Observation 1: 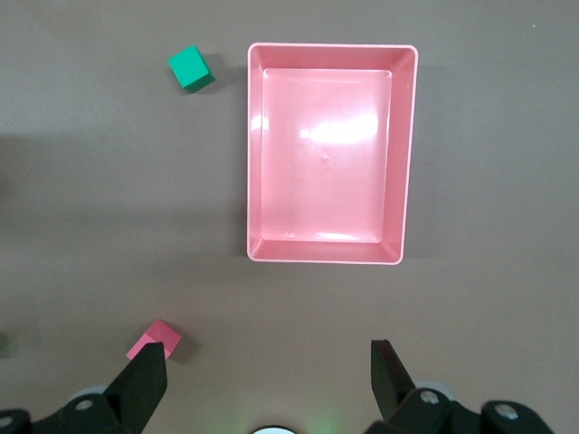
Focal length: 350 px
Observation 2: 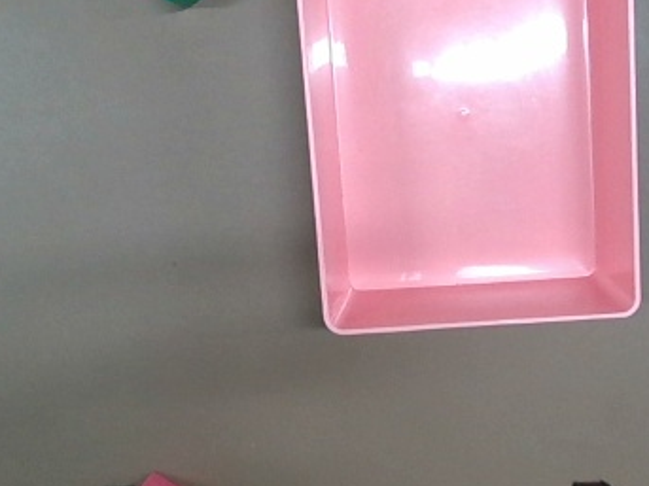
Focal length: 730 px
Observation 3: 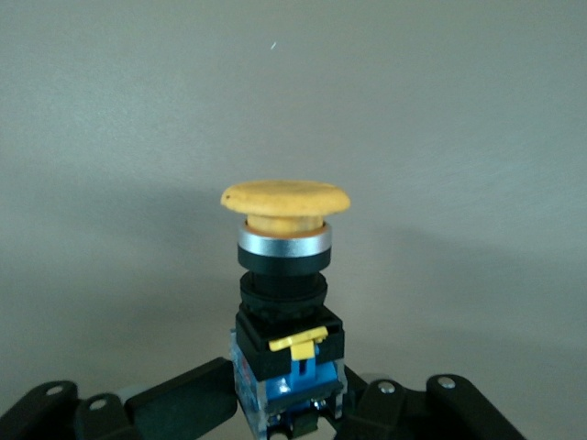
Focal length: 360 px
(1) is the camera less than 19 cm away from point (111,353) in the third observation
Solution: No.
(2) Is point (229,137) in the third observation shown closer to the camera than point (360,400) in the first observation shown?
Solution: Yes.
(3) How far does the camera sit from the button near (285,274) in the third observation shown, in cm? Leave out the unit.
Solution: 10
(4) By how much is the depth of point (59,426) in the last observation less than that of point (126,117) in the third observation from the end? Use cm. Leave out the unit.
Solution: 51
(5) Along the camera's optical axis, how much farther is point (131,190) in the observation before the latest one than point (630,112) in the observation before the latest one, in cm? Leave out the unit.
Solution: 15
